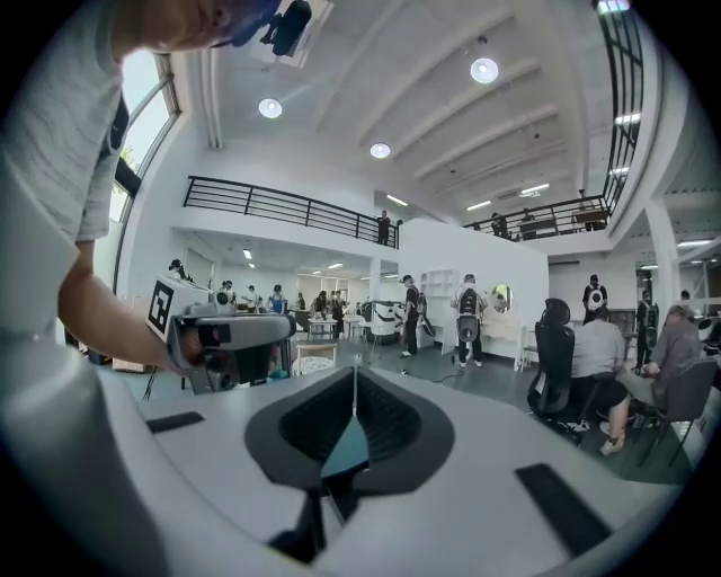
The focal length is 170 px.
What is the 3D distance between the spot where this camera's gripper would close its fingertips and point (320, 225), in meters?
4.733

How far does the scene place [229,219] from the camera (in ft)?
10.286

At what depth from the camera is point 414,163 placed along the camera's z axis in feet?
17.250

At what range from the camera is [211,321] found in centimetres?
13.5

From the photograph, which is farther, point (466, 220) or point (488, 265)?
point (466, 220)

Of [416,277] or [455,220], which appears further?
[455,220]

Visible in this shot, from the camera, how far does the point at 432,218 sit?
6.612 m

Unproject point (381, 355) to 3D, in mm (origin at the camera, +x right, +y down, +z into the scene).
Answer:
(464, 1503, 3336)

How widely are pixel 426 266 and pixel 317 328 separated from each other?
135.82 inches

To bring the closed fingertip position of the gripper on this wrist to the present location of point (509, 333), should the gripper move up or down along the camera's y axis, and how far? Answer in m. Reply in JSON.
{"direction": "down", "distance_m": 0.846}

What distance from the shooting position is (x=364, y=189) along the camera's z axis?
5.164 m

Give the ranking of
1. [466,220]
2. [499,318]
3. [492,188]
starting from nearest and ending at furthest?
[499,318] → [492,188] → [466,220]

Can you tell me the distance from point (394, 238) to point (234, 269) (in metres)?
6.614

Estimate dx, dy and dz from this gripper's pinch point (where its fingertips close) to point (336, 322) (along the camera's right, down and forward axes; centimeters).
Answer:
(-60.9, 102.8, 440.4)

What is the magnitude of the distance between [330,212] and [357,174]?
1.882 metres

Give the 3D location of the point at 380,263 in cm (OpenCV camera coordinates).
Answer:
(66.6, -62.7, 525.7)

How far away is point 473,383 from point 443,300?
218.1cm

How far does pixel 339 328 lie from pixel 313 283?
10.016 feet

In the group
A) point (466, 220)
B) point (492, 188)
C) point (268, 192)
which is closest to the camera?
point (268, 192)

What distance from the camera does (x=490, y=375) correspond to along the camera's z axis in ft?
6.774

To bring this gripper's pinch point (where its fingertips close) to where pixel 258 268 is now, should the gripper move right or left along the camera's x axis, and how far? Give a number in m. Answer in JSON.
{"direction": "left", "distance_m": 4.356}

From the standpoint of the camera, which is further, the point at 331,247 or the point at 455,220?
the point at 455,220

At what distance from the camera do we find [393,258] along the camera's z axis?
5465 mm

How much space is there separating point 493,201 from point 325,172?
6.895m

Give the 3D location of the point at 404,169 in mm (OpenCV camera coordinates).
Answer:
(1742, -4297, 5605)

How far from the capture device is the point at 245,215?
3.313 m

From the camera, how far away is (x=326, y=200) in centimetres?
453.6
